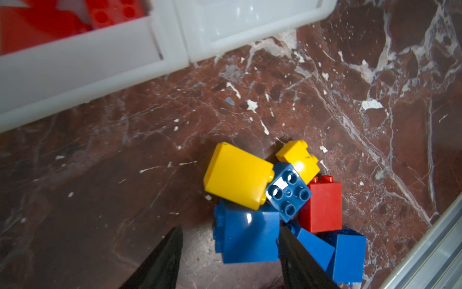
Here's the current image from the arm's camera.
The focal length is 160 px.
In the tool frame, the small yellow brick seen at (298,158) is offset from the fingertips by 5.7 cm right, 1.7 cm up and 5.3 cm forward.
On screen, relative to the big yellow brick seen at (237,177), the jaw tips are lower.
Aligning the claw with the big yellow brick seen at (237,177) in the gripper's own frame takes 0.5 cm right and 2.0 cm up.
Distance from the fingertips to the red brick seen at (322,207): 9.1 cm.
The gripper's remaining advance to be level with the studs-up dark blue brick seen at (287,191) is 3.6 cm.
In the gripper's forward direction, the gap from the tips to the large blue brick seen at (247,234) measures 0.9 cm.
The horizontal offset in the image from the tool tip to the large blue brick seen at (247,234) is 1.2 cm right.
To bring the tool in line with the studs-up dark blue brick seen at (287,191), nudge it right.
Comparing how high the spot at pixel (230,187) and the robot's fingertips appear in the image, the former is higher.
